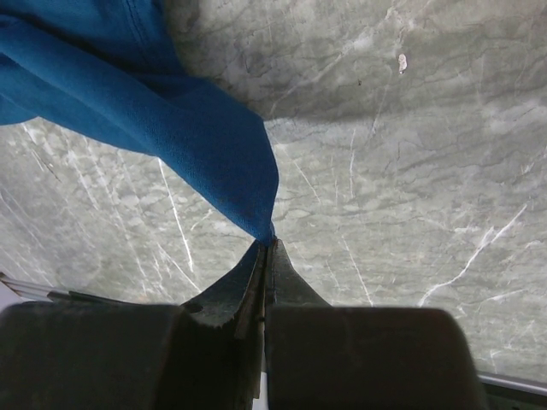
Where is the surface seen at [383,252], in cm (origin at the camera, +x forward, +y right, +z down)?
(23.6, 7.2, 3.5)

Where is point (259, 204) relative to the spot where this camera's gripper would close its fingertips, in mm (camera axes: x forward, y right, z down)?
(4, -4, -18)

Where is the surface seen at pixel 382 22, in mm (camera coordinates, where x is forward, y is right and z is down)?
(141, 43, -77)

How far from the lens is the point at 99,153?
282 millimetres

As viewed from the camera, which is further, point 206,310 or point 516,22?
point 516,22

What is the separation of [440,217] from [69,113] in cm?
24.3

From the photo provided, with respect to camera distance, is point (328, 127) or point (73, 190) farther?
point (73, 190)

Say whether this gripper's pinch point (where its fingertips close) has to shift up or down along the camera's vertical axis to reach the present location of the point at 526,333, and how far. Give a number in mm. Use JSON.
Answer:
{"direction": "down", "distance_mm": 75}

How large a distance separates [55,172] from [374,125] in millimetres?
315

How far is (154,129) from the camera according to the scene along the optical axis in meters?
0.157

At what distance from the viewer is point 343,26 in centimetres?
14.8

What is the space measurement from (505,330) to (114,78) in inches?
11.93

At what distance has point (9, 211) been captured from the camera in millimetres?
449

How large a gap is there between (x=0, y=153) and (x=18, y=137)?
57mm

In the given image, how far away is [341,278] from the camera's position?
273 mm

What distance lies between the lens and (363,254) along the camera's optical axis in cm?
24.5

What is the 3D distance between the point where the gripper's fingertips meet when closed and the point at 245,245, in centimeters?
14.7

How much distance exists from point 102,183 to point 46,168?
0.072 meters

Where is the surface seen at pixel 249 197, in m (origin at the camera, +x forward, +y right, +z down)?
(0.152, -0.014, -0.003)

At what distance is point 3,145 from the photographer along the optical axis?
333 millimetres

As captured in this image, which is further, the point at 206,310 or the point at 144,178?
the point at 144,178

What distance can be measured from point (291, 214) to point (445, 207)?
102mm

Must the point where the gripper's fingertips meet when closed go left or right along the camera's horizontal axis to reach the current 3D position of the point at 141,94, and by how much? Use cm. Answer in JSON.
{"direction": "left", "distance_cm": 6.4}

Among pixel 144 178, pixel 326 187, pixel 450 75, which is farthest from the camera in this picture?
pixel 144 178

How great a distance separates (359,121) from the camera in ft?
0.577

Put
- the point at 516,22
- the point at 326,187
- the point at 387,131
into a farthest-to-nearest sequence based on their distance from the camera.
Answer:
the point at 326,187 > the point at 387,131 > the point at 516,22

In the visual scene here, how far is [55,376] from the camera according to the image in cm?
3.0
